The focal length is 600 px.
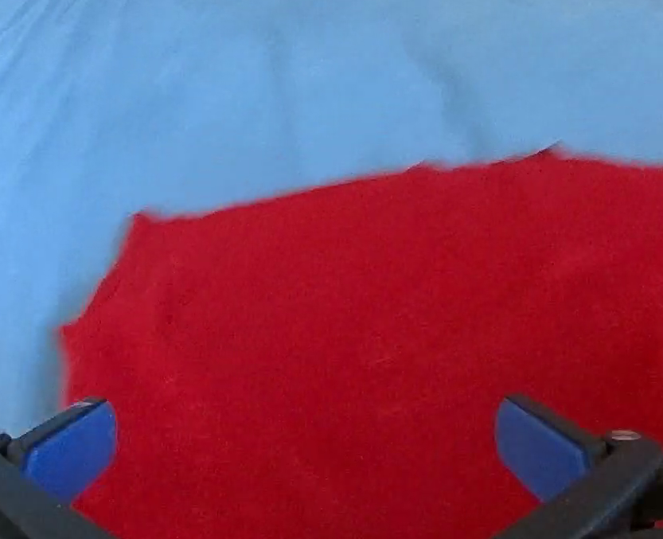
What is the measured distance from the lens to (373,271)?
0.934 feet

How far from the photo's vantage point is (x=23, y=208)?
0.33 metres

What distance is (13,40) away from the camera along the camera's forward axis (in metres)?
0.49

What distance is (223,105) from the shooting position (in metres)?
0.39

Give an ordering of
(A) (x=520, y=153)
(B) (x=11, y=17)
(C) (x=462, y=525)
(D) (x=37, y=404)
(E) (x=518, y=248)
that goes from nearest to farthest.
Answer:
1. (C) (x=462, y=525)
2. (D) (x=37, y=404)
3. (E) (x=518, y=248)
4. (A) (x=520, y=153)
5. (B) (x=11, y=17)

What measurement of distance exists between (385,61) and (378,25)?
61mm

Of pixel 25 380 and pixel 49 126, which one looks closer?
pixel 25 380

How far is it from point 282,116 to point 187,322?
16.8 centimetres

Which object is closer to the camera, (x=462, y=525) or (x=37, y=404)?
(x=462, y=525)

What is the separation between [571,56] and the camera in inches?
16.71

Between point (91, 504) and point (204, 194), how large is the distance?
18.3 cm

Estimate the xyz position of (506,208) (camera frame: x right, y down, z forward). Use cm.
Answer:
(9.5, -3.3, 30.9)

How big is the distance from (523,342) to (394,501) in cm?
9.3

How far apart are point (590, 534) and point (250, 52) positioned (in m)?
0.43

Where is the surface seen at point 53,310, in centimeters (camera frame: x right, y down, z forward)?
(-14.2, 2.1, 27.9)

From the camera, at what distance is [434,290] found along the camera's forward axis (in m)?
0.28

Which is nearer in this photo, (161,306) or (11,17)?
(161,306)

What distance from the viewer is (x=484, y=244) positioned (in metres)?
0.29

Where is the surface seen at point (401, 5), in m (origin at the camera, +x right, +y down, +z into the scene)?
(0.063, -0.232, 0.483)

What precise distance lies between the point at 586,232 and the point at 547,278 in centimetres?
4.3

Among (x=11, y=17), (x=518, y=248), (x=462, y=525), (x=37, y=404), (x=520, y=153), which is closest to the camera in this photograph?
(x=462, y=525)

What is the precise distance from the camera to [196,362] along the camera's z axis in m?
0.25

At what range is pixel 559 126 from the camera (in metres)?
0.36
